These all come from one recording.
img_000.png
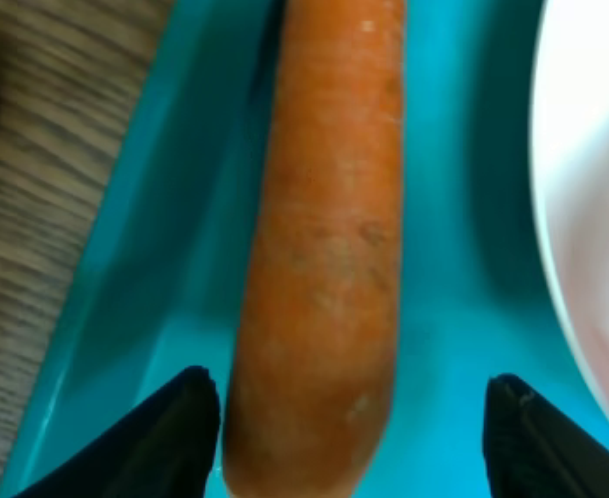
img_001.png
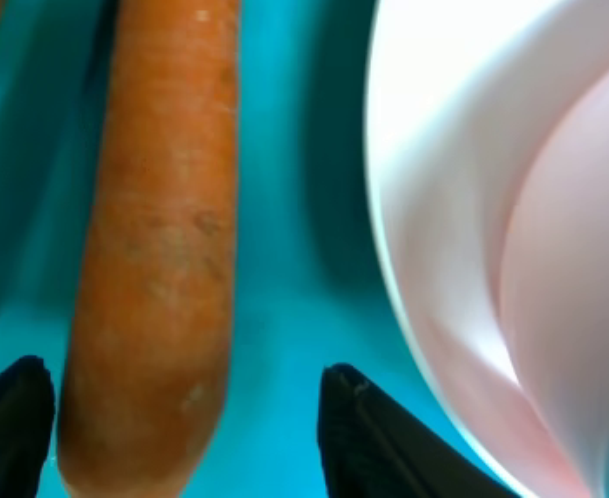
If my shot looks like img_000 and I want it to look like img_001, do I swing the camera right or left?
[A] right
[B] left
[A] right
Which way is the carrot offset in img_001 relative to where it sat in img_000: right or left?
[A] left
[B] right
[A] left
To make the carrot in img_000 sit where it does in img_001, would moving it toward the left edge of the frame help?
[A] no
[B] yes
[B] yes
